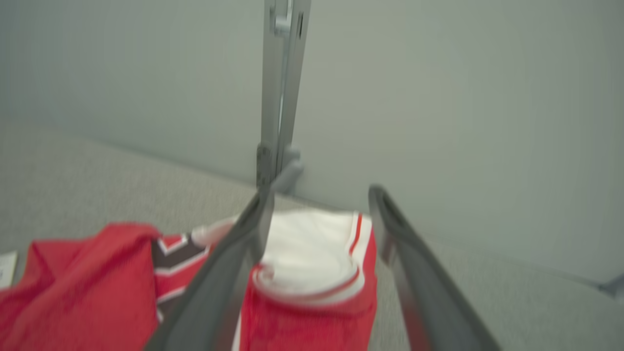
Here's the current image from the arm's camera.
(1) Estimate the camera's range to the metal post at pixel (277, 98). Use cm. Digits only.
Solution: 50
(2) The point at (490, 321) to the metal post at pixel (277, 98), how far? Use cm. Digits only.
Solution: 47
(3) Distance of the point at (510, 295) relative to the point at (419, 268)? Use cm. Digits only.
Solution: 22
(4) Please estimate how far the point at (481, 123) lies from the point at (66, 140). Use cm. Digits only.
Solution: 65
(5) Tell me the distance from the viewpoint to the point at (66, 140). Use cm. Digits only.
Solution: 29
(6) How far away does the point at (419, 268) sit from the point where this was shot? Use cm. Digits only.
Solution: 7
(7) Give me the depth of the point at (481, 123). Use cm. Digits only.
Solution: 45
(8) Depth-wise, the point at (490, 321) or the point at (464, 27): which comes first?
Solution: point at (490, 321)
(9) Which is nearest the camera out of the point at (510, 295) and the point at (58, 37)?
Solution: point at (510, 295)
